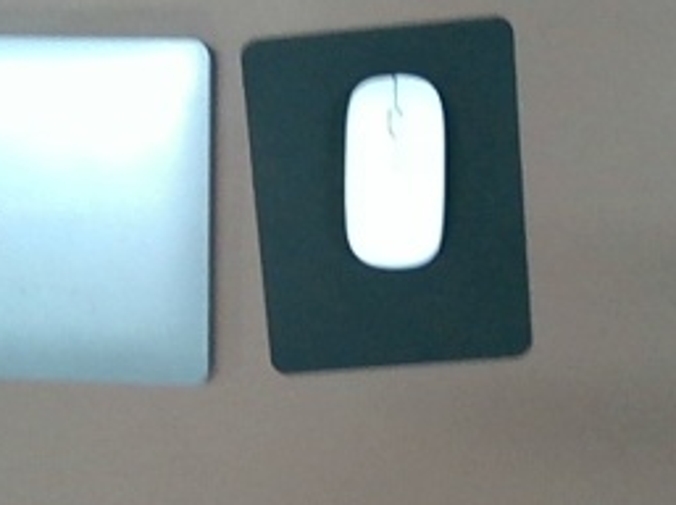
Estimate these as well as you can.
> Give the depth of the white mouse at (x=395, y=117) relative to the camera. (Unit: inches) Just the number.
23.8
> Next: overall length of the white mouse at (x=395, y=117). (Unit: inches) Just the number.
4.6
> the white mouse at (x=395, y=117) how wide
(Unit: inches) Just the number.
2.3
